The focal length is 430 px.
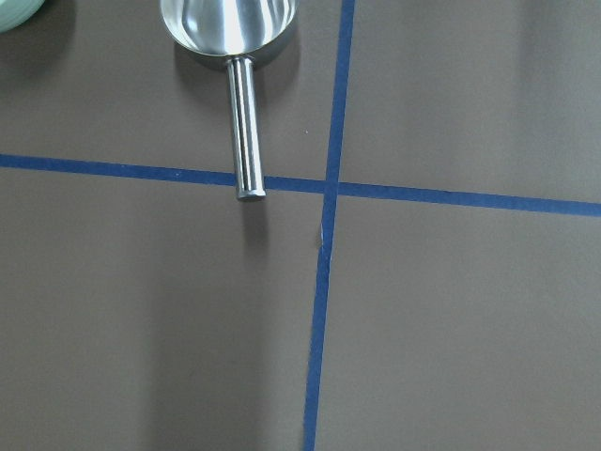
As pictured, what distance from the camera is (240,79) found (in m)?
0.285

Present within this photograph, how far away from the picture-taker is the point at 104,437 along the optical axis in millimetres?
329

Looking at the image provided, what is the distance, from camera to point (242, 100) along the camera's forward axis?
0.282 meters

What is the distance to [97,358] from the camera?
330 mm

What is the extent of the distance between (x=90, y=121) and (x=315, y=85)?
0.574 feet

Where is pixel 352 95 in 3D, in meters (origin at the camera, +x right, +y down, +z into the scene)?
(0.038, -0.097, 0.328)

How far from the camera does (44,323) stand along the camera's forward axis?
33.2 cm

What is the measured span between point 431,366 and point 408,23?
25.8 cm

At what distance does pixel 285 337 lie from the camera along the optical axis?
0.326m

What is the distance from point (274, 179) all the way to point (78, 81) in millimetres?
171

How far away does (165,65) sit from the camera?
33.4 cm

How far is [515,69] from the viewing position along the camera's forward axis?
12.78 inches

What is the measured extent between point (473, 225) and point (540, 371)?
0.118 metres

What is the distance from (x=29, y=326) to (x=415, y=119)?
33.4 centimetres

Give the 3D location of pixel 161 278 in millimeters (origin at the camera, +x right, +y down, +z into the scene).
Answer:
(-107, 41, 330)

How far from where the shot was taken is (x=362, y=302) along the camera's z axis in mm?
325

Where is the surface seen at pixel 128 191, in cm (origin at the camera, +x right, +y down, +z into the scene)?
(-13.3, -2.5, 33.3)

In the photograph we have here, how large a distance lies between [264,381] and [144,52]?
10.52 inches
